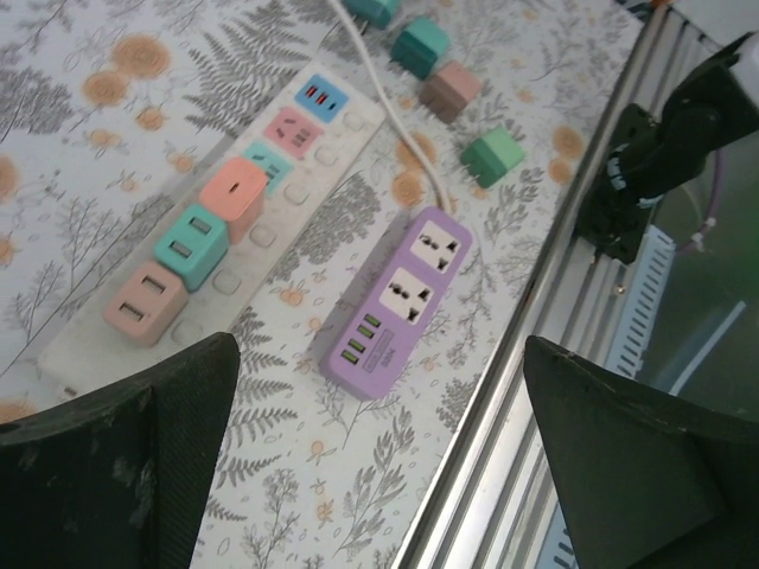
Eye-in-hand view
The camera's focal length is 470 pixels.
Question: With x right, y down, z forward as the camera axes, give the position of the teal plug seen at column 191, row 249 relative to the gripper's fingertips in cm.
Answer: -10.5, -3.9, 11.3

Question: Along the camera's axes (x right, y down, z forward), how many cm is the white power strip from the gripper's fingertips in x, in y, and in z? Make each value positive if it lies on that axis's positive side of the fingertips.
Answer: -17.0, 2.2, 12.3

